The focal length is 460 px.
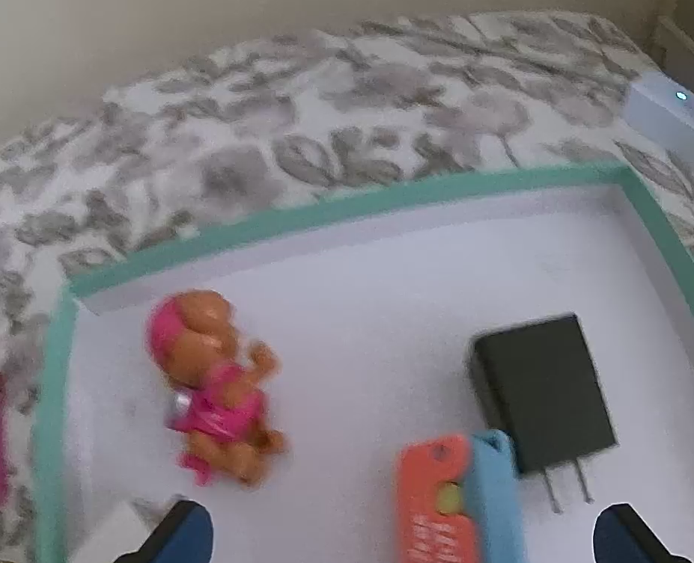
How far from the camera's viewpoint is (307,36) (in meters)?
0.370

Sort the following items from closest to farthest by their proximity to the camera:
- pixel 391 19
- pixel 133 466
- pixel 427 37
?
pixel 133 466 < pixel 427 37 < pixel 391 19

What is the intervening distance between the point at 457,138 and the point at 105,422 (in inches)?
9.49

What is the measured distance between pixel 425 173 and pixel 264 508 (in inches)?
7.28

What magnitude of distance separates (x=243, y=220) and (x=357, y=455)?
0.112 meters

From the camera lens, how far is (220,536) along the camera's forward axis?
0.154m

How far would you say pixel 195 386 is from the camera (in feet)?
0.543

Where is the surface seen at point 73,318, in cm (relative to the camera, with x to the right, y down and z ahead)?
(-14.0, 1.2, 20.6)

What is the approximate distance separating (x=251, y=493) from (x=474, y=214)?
159mm

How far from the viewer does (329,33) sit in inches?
14.46

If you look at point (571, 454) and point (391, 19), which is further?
point (391, 19)

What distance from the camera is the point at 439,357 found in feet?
0.597

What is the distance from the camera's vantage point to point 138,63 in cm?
40.3

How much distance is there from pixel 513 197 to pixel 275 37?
293mm

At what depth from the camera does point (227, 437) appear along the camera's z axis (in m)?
0.156

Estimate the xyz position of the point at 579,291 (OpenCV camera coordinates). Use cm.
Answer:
(10.4, 0.1, 19.1)

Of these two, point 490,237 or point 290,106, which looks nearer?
point 490,237

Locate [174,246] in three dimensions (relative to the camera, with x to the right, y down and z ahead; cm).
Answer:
(-8.0, -1.9, 20.4)

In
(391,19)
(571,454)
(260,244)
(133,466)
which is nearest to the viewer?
(571,454)

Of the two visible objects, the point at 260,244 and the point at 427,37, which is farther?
the point at 427,37

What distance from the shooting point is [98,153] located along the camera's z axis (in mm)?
324

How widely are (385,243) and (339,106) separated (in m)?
0.128

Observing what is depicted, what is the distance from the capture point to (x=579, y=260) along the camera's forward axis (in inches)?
7.86
